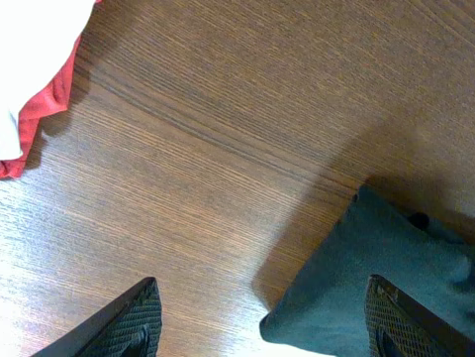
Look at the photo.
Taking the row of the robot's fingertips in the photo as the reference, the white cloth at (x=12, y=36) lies above it.
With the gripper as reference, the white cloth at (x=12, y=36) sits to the left.
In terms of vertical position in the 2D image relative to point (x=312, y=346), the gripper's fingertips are further up.
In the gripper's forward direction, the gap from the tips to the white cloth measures 13.8 cm.
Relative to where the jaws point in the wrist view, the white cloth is 6.5 cm up.
